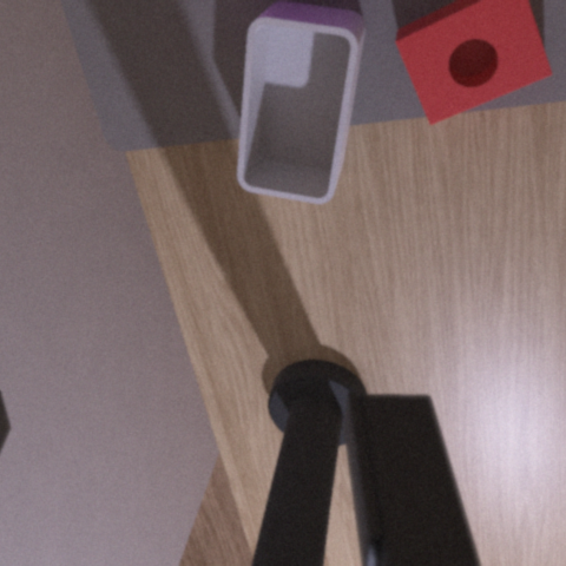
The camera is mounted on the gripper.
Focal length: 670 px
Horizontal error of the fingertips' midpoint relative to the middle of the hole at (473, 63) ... 0.07 metres
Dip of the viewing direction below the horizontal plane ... 56°
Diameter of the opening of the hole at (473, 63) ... 0.03 metres
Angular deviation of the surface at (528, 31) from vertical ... 90°
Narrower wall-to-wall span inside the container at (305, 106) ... 0.06 metres
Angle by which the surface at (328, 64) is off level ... 0°
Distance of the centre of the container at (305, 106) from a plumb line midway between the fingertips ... 0.07 metres
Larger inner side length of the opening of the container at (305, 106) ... 0.11 metres
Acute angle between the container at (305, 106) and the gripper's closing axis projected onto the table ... 85°
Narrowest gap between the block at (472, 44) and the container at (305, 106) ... 0.02 metres
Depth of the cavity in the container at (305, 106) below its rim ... 0.05 metres
